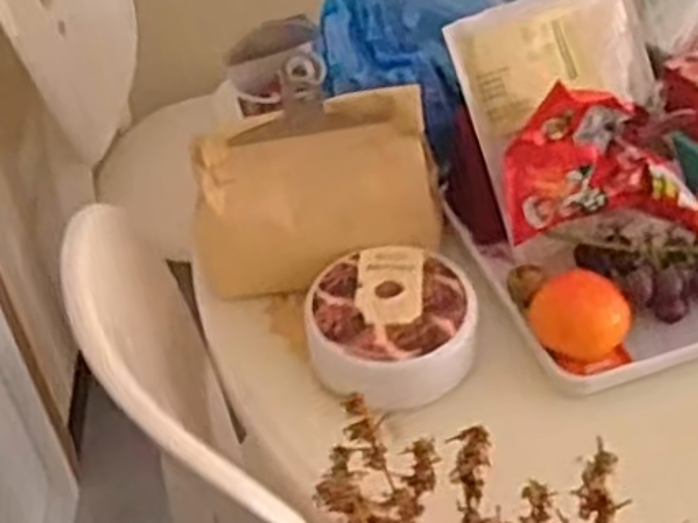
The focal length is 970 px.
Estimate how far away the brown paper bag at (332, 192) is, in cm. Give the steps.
Edge pixels: (192, 225), (434, 165)
Real span ~ 22.3 cm
Span in pixels = sqrt((434 - 192)**2 + (225 - 165)**2) = 249 px
Distance = focal length * real span / span in pixels = 970 * 22.3 / 249 = 86.9 cm
